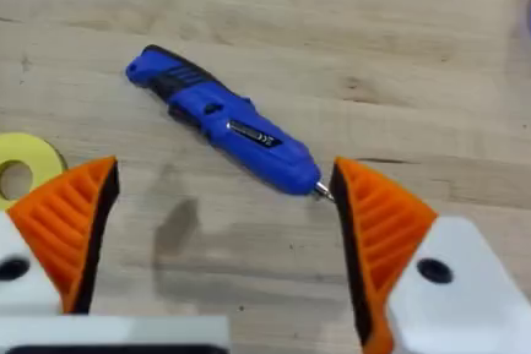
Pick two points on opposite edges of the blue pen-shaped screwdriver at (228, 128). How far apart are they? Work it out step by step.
Actual size ≈ 5.2 cm
Opposite edges: (216, 146), (249, 100)
Size in pixels = √((249 - 216)² + (146 - 100)²) = 57 px
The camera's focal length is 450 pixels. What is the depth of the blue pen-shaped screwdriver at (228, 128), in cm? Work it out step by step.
Depth = focal length × actual size / size in pixels = 450 × 5.2 / 57 = 41.1 cm
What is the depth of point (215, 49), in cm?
46.3
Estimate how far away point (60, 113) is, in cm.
43.9
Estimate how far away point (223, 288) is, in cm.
41.2
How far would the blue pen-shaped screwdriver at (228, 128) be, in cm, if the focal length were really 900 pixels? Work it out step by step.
Depth = focal length × actual size / size in pixels = 900 × 5.2 / 57 = 82.1 cm
